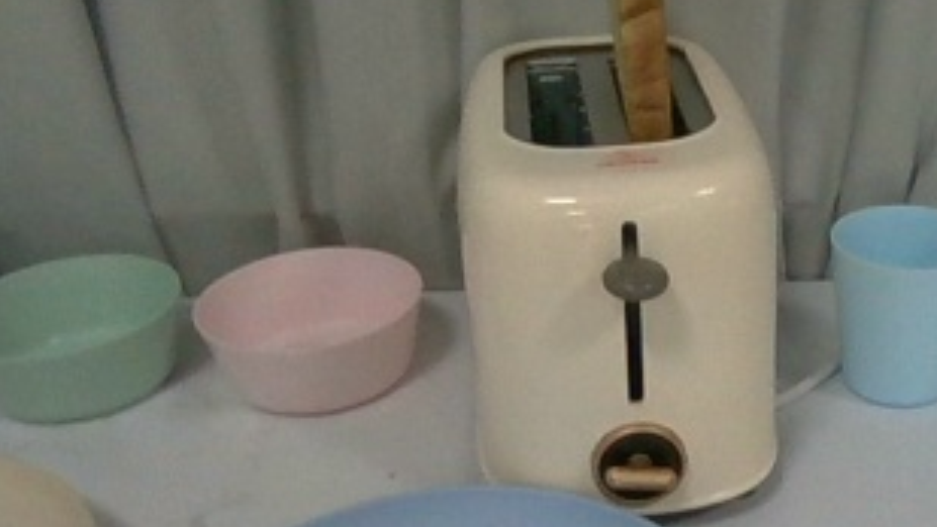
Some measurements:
I need the width of the toaster.
Answer: Around 128mm
What distance is the toaster from the camera at?
Answer: Around 456mm
What would a ruler say the toaster is, lengthwise?
Answer: Around 181mm
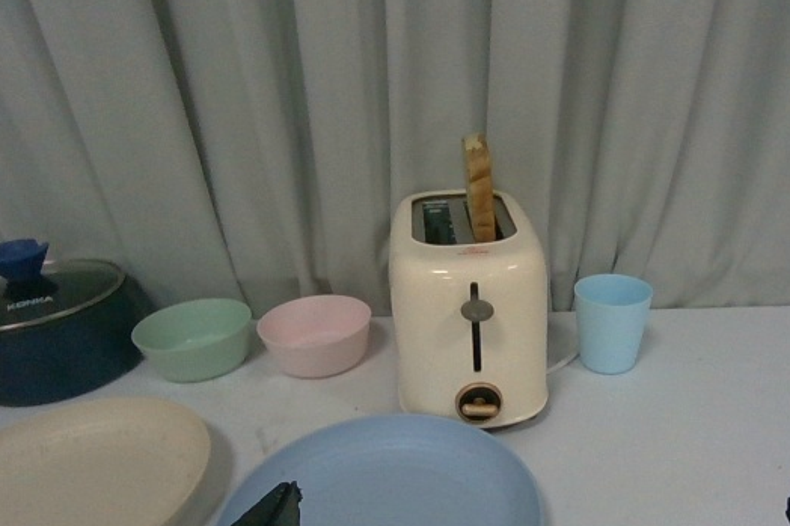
What distance is the toaster from the camera at?
Answer: Around 456mm
